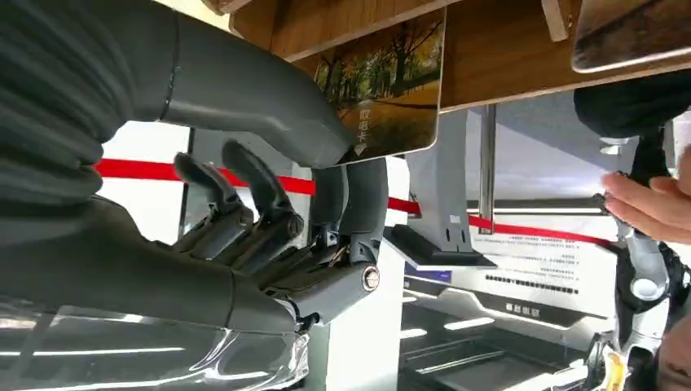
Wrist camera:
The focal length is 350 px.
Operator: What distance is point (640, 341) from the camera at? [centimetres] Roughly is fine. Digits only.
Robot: 138
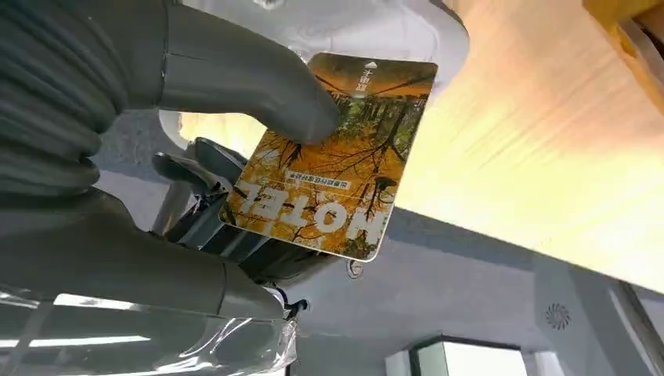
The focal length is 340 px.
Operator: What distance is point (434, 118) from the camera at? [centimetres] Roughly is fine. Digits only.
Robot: 22
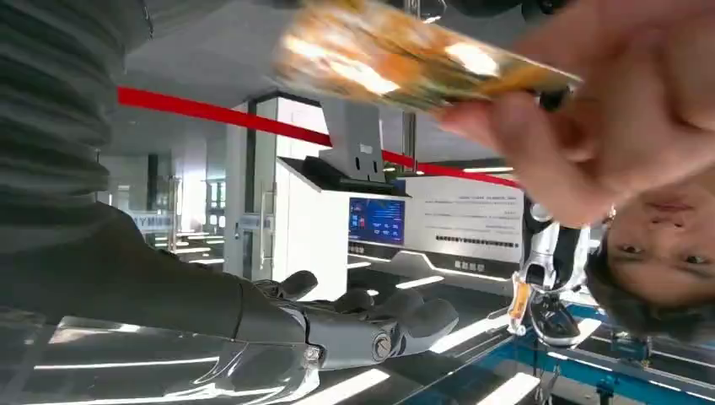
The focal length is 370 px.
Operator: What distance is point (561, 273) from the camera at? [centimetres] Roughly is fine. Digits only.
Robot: 162
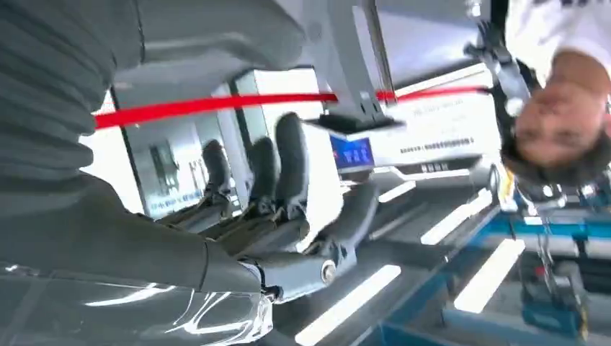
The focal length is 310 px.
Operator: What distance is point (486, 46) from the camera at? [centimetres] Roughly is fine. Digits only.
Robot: 164
